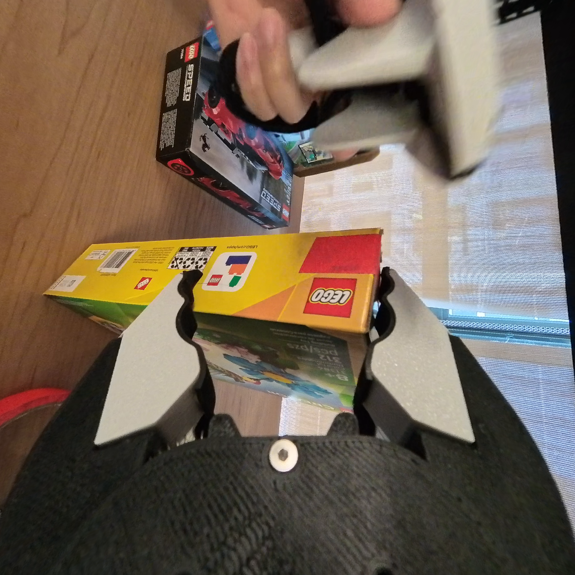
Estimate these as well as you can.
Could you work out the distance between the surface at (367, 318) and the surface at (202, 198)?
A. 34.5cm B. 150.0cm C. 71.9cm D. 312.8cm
A. 34.5cm
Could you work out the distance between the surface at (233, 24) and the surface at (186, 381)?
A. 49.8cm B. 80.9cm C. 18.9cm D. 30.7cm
C. 18.9cm
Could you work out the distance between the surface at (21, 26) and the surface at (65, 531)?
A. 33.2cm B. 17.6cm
A. 33.2cm
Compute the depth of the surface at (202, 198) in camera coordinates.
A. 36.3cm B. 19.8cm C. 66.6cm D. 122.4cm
A. 36.3cm
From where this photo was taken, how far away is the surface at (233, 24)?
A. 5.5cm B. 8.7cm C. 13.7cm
C. 13.7cm
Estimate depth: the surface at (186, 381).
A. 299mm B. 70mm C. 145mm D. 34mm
B. 70mm
